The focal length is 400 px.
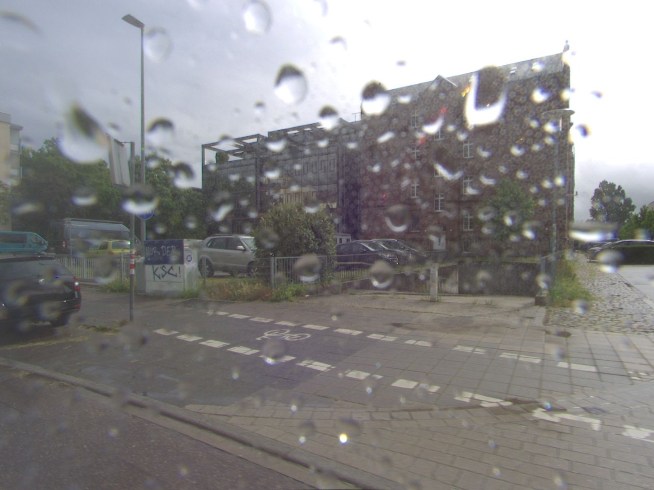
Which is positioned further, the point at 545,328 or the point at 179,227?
the point at 179,227

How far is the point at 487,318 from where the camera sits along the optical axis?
811 centimetres

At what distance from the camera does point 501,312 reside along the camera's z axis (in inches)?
361

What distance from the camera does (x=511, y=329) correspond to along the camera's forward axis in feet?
23.1

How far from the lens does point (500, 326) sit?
7.34 m

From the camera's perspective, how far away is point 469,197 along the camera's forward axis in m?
43.0

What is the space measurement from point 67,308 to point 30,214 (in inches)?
1898

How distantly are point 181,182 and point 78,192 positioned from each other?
51.1 ft

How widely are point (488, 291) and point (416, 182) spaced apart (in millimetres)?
17822

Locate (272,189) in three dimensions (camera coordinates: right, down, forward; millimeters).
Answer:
(-7718, -7540, 57461)

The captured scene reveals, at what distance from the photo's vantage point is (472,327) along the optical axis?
7.36m

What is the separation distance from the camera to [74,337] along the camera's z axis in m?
7.19

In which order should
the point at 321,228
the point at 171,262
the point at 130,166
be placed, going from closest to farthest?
the point at 130,166
the point at 171,262
the point at 321,228

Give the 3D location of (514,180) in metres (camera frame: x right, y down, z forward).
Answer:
(19.14, -6.37, 40.59)

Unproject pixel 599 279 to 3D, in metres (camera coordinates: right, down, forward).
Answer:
(11.78, 1.46, 17.00)

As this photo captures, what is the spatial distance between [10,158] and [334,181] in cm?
3710

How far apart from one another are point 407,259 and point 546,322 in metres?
11.4

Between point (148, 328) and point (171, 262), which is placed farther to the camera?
point (171, 262)

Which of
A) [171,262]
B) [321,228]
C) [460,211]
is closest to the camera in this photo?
[171,262]

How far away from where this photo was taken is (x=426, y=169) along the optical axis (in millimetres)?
45067

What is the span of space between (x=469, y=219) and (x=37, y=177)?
50170 millimetres

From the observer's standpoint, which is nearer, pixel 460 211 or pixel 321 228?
pixel 321 228

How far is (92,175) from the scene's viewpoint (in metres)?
55.1
